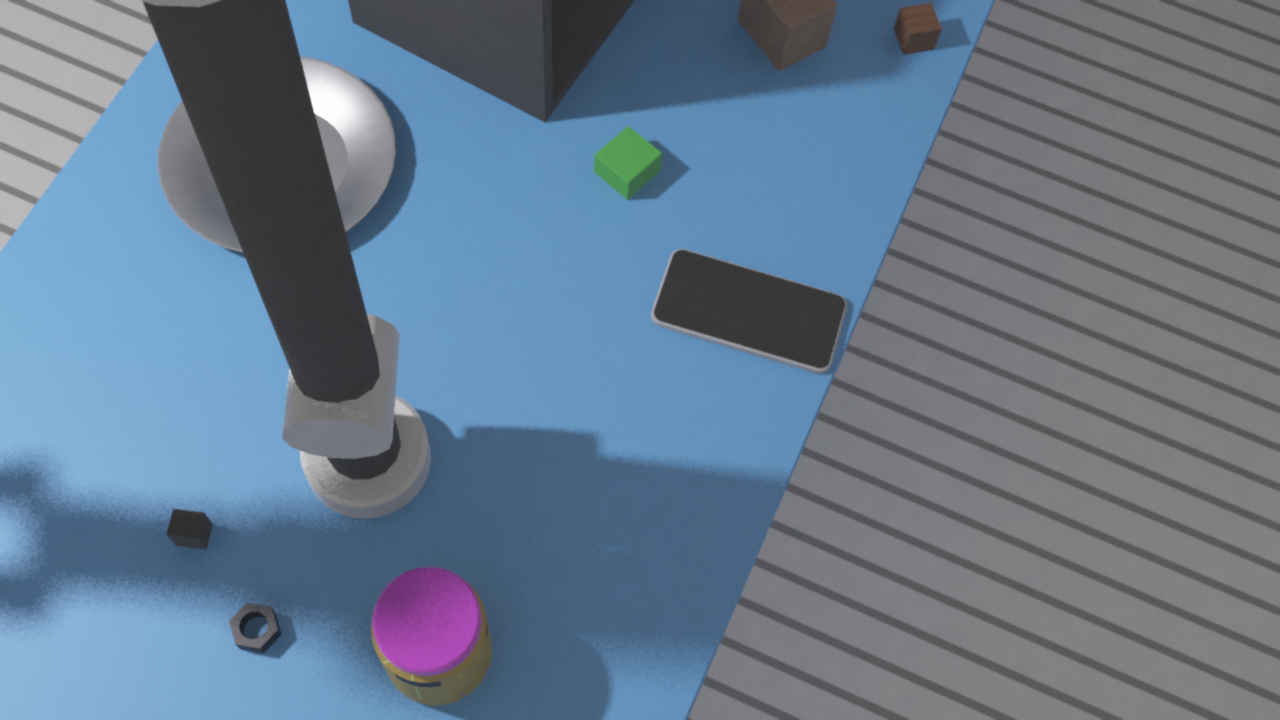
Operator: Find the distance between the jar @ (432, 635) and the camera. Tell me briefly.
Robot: About 97 cm from the camera.
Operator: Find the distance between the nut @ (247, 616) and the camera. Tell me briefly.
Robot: About 107 cm from the camera.
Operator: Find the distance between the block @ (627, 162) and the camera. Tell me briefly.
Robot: About 123 cm from the camera.
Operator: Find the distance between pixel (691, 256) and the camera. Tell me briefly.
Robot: About 122 cm from the camera.
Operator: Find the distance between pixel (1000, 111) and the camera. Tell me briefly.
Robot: About 226 cm from the camera.
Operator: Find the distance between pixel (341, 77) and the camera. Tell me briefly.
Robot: About 126 cm from the camera.
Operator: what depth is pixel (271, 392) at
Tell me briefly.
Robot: Close to 116 cm.
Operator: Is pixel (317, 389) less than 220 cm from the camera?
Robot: yes
